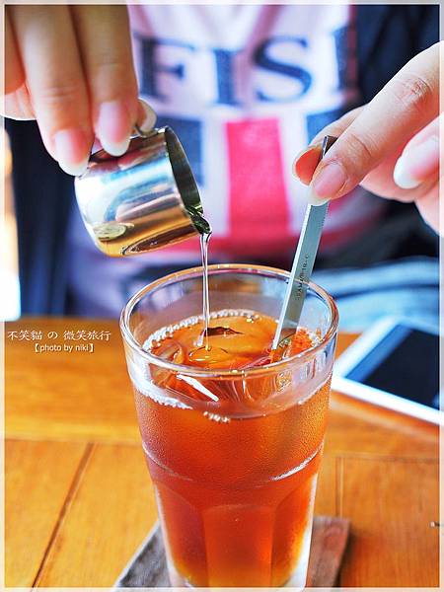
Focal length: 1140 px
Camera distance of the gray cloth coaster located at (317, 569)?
0.514m
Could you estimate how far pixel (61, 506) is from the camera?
0.551m
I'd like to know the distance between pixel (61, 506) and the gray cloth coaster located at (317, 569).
0.128m
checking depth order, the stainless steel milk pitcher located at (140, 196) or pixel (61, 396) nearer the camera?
The stainless steel milk pitcher located at (140, 196)
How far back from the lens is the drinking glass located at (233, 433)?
0.457m
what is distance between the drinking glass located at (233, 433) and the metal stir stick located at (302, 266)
0.075m
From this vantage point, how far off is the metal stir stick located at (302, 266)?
0.473m
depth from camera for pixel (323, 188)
0.473m
